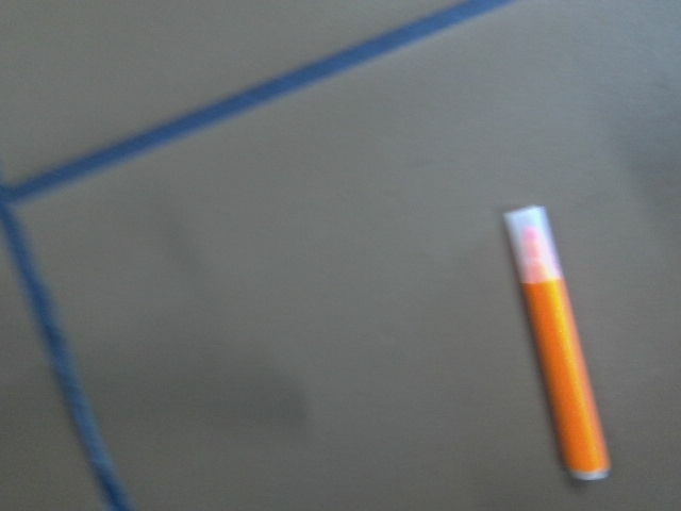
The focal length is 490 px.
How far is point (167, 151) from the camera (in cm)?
23.5
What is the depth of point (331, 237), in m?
0.239
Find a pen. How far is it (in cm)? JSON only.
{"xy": [559, 348], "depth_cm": 24.4}
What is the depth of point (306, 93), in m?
0.239
